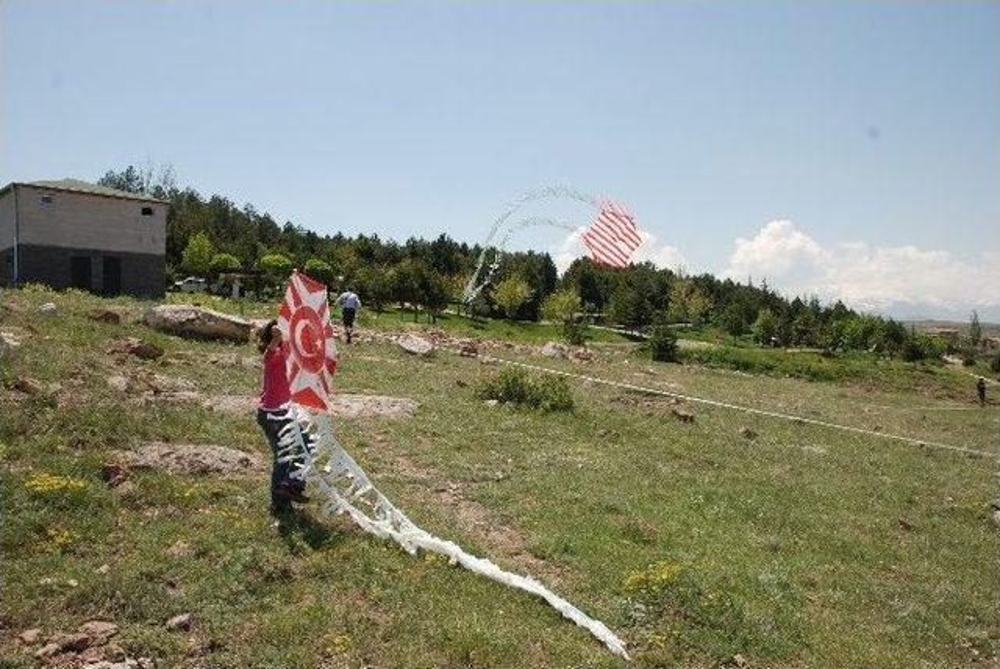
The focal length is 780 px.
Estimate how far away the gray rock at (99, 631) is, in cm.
762.5
